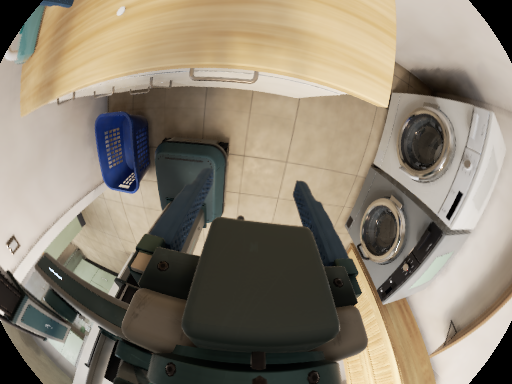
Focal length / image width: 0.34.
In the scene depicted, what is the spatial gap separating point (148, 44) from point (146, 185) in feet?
4.52

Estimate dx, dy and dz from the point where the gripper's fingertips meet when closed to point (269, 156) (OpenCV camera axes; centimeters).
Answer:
(9.4, -23.4, 99.9)

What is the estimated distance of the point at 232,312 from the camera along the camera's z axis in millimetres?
26

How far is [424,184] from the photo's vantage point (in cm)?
63.2

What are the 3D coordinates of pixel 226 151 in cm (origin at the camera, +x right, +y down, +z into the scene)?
(-18.2, -25.0, 103.5)

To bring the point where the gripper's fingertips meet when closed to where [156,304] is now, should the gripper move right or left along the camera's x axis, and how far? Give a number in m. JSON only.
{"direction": "left", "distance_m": 0.029}

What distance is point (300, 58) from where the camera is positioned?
0.19 m

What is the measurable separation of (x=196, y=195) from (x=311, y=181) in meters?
1.23

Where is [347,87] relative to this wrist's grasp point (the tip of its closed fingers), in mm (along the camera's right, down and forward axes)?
(142, -151, 37)

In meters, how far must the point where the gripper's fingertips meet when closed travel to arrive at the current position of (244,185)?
1.12

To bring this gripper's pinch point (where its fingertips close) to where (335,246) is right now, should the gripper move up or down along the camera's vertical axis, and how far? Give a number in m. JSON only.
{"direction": "down", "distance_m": 0.041}

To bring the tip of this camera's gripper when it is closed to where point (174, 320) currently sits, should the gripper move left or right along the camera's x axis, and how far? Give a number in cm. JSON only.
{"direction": "left", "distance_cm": 2.2}

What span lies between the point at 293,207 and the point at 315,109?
76.8cm

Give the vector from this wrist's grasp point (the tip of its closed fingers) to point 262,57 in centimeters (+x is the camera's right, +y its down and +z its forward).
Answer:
(1.1, -18.0, 2.4)

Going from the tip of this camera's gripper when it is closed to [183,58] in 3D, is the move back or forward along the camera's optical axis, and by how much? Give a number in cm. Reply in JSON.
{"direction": "forward", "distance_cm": 2.0}

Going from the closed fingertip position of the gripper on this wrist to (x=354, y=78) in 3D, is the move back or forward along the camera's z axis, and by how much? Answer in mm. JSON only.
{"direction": "forward", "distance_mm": 28}

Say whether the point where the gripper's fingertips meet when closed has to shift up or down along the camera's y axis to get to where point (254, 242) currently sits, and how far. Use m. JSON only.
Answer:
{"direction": "down", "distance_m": 0.023}

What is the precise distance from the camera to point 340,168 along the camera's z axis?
1195mm

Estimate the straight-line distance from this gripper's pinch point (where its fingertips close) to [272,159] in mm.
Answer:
1039

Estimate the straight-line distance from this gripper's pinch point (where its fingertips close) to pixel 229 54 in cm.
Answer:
19.0
